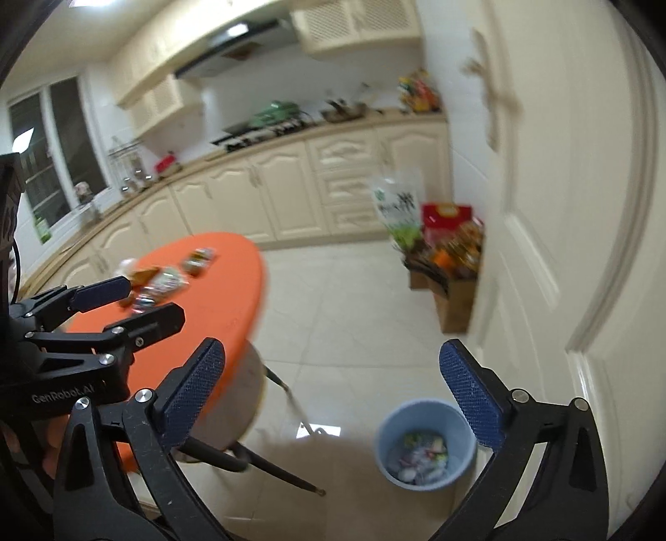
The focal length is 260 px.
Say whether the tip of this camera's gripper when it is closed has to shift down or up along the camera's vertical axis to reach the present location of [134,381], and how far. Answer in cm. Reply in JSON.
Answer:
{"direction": "down", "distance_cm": 11.0}

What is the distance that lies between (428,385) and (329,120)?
1.66 m

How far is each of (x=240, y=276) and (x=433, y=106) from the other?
4.901 ft

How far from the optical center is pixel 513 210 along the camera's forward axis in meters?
0.40

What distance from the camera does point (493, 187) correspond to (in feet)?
1.56

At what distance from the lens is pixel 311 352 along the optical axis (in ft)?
3.85

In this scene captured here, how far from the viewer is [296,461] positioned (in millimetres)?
756

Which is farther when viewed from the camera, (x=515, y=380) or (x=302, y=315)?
(x=302, y=315)

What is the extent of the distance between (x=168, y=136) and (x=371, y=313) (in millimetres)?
2803

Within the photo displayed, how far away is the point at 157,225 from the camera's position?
5.830ft

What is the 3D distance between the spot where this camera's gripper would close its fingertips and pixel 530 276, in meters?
0.38

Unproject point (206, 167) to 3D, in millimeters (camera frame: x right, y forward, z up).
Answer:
(-963, 1709, 779)

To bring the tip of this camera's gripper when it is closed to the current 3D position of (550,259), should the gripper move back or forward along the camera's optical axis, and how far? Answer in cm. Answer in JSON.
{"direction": "forward", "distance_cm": 13.5}

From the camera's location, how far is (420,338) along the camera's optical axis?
43.29 inches

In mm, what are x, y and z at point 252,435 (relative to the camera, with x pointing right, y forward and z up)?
(-328, 867, -687)

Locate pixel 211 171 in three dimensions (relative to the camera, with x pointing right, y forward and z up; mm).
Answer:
(-923, 1729, 742)

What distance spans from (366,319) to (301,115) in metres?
1.53

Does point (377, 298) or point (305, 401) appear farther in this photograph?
point (377, 298)

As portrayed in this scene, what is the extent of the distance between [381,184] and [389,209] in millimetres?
155

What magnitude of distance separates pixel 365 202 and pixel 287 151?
614 millimetres

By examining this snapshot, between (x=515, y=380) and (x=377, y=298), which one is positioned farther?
(x=377, y=298)

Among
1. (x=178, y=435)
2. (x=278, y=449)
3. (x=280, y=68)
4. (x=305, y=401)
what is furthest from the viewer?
(x=280, y=68)

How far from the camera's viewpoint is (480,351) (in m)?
0.66

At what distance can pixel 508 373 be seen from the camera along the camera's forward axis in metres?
0.40

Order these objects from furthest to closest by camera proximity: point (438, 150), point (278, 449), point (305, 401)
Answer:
point (438, 150), point (305, 401), point (278, 449)

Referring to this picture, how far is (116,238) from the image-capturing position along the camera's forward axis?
4.531ft

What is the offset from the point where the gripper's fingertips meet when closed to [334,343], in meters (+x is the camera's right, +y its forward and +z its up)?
(0.009, 1.066, -0.319)
